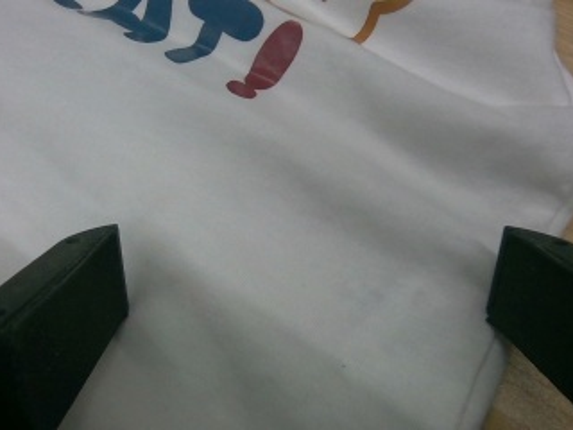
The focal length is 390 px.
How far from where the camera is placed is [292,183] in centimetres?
11.4

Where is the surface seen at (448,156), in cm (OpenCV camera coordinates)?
(4.8, -1.7, 11.8)

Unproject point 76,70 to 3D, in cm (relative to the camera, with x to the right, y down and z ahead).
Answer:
(-7.3, -5.0, 13.1)

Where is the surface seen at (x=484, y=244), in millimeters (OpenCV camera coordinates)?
(52, 8, 105)

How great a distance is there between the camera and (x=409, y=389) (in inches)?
3.66

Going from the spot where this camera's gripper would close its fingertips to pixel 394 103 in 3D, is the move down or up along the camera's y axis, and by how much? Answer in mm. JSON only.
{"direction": "up", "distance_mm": 42}

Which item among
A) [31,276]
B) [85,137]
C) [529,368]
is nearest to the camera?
[31,276]

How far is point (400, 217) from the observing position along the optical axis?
0.361 feet

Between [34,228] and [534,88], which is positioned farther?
[534,88]

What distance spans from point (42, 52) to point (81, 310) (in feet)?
0.365

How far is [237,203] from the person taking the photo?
0.113m

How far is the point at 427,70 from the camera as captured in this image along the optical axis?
13.5cm

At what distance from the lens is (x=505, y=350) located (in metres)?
0.097

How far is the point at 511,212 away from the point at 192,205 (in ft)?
0.297

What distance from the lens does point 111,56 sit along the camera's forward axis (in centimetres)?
13.3

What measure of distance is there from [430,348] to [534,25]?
0.389 feet

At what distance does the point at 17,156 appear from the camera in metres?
0.117

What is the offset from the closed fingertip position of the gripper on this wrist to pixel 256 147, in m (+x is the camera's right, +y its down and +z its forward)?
(-0.013, -0.027, 0.005)

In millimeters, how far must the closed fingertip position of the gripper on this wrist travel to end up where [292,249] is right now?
7

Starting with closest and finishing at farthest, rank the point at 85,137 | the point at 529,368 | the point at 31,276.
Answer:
the point at 31,276 → the point at 529,368 → the point at 85,137

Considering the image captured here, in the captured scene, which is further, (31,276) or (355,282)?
(355,282)

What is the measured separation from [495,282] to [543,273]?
15 millimetres

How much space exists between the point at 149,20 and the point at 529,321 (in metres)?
0.146

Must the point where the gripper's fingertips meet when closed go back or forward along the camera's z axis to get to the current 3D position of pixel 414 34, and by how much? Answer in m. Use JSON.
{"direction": "forward", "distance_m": 0.024}

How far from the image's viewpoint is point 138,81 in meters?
0.129

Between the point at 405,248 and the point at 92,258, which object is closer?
the point at 92,258

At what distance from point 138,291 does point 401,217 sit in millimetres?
74
